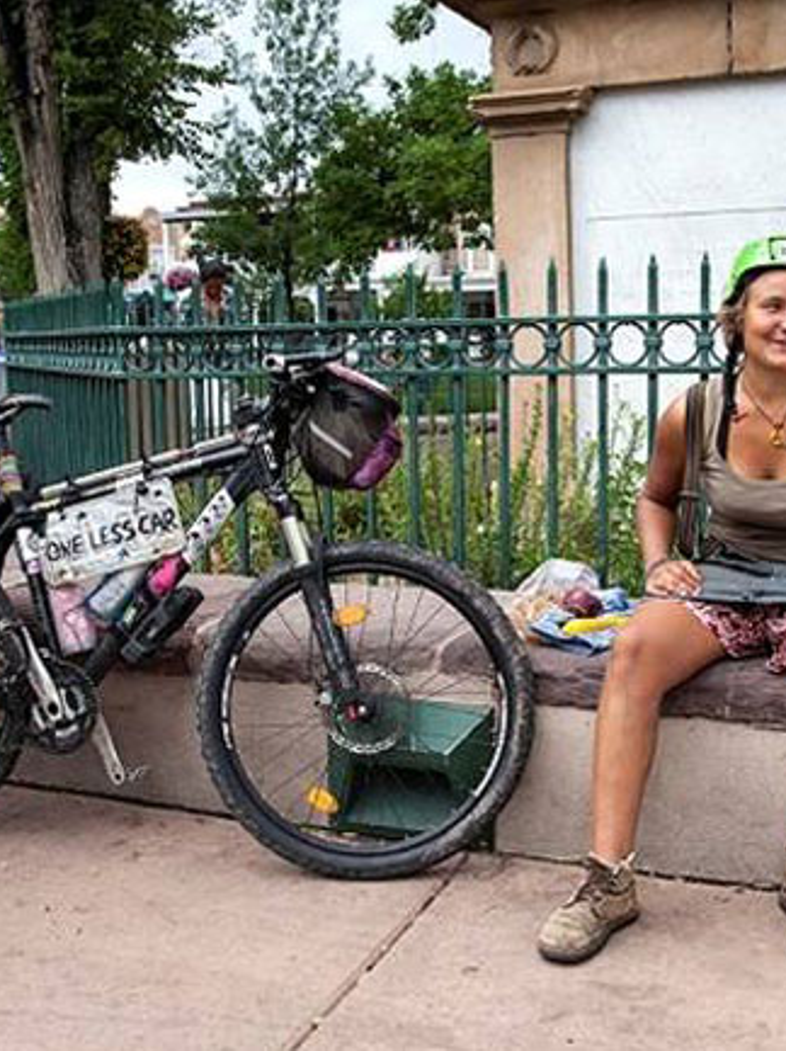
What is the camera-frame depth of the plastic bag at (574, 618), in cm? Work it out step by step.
Edges: (529, 624), (631, 612)
Real size across the view ≈ 26.3 cm
Size in pixels = sqrt((631 - 529)^2 + (624 - 612)^2) = 103 px
Focal length ≈ 1480 px
Distance = focal length * real size / size in pixels = 1480 * 26.3 / 103 = 377.9 cm
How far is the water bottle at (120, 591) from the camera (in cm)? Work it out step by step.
Edges: (146, 566), (97, 621)
Real size across the view ≈ 19.1 cm
Size in pixels = sqrt((146 - 97)^2 + (621 - 566)^2) = 74 px
Distance = focal length * real size / size in pixels = 1480 * 19.1 / 74 = 382.0 cm
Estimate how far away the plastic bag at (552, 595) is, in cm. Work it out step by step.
Edges: (511, 621), (592, 567)
Real size across the view ≈ 26.6 cm
Size in pixels = sqrt((592 - 511)^2 + (621 - 567)^2) = 97 px
Distance = focal length * real size / size in pixels = 1480 * 26.6 / 97 = 405.9 cm
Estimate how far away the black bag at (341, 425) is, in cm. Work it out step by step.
Edges: (337, 361), (337, 490)
Real size across the view ≈ 31.9 cm
Size in pixels = 490 - 361 = 129 px
Distance = focal length * real size / size in pixels = 1480 * 31.9 / 129 = 366.0 cm
